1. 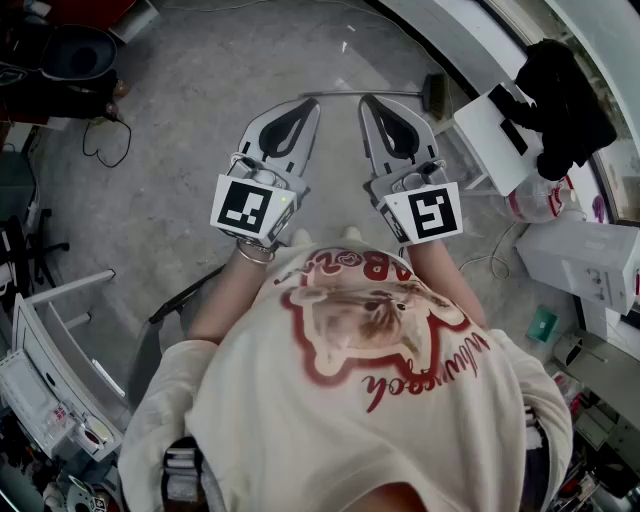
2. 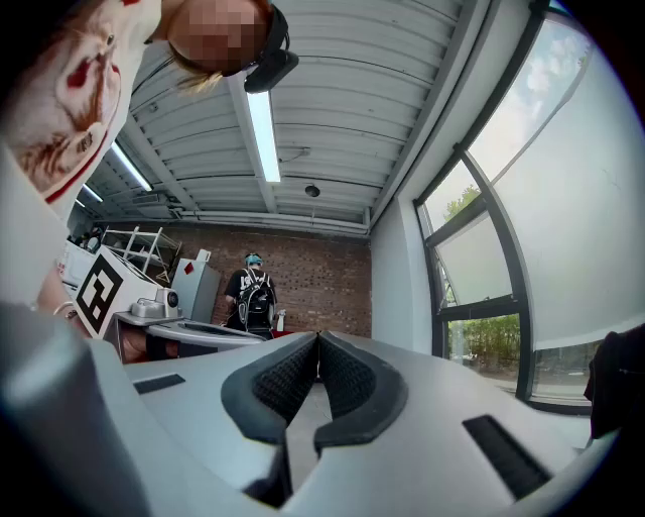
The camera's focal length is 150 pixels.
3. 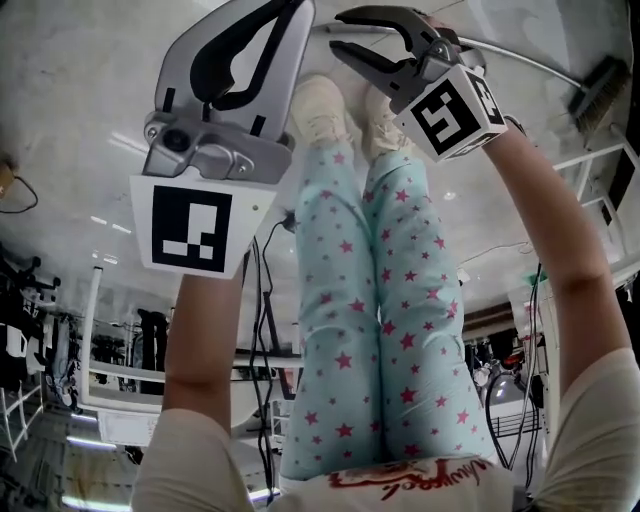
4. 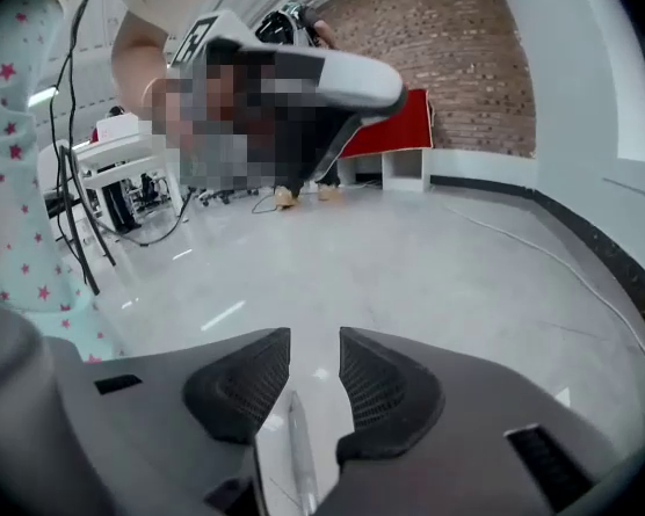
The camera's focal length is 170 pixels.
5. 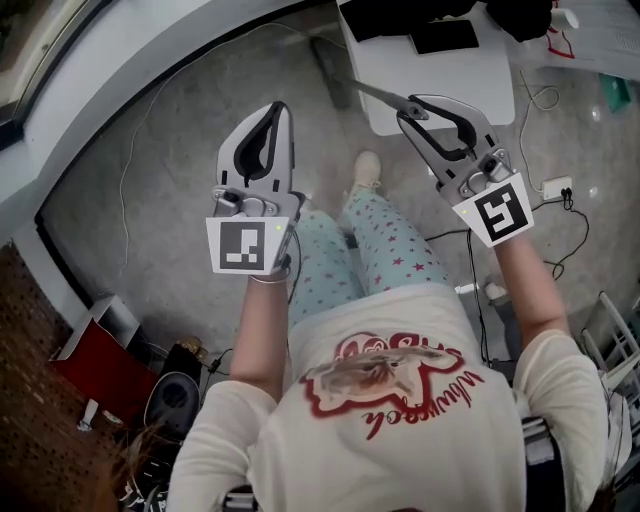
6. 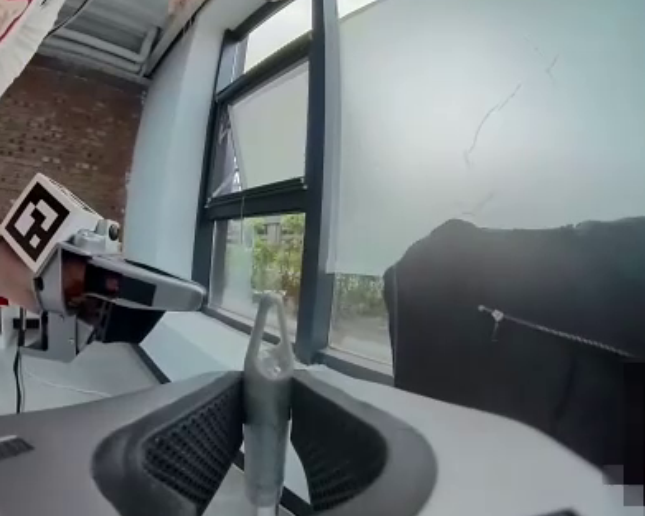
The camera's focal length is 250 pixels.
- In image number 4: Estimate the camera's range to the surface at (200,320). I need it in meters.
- 0.30 m
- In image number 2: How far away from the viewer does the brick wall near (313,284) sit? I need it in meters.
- 2.38 m
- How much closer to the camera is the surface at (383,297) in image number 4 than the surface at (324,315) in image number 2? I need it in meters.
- 1.91 m
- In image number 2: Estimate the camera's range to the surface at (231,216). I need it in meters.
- 2.36 m
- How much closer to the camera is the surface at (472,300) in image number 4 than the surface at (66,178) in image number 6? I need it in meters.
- 1.10 m
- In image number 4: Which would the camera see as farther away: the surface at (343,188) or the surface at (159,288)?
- The surface at (343,188)
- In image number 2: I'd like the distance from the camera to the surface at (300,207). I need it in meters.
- 2.65 m
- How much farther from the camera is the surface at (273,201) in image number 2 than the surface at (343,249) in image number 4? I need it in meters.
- 1.84 m
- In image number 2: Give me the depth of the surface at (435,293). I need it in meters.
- 1.35 m
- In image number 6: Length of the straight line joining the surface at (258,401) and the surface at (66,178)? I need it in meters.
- 2.55 m
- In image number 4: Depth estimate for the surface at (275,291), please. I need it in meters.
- 0.36 m
